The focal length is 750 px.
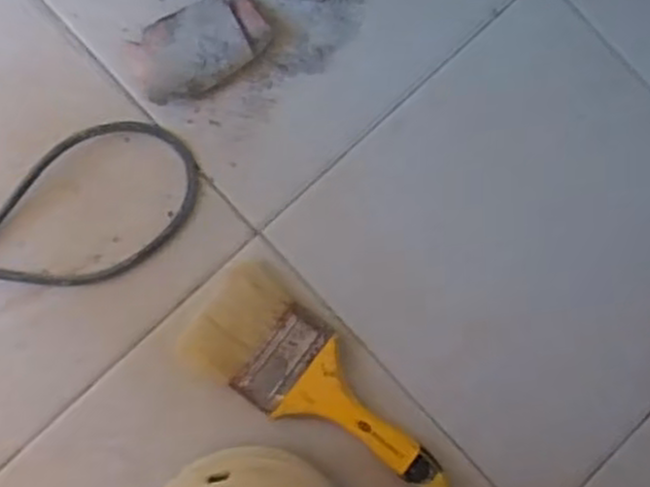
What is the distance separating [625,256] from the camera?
21.85 inches

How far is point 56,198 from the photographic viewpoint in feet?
1.848

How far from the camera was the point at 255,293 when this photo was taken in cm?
53.7

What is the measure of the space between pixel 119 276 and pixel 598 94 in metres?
0.380

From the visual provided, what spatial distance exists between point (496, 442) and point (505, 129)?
235mm

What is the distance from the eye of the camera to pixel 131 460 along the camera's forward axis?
0.561m

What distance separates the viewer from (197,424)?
1.806ft

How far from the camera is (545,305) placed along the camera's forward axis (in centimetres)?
57.2

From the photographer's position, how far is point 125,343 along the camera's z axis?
0.561m

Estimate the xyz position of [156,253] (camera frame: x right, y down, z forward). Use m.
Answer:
(-0.120, 0.006, 0.565)

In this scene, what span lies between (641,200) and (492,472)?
0.231 meters

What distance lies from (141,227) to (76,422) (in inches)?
5.58

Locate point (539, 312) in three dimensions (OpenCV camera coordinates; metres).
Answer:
(0.165, 0.053, 0.573)

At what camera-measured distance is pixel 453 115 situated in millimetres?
567

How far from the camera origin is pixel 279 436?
1.782ft

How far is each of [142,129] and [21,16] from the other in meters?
0.122

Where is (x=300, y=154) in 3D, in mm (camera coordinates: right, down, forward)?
(-17, -66, 560)

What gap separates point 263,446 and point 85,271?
0.176 m
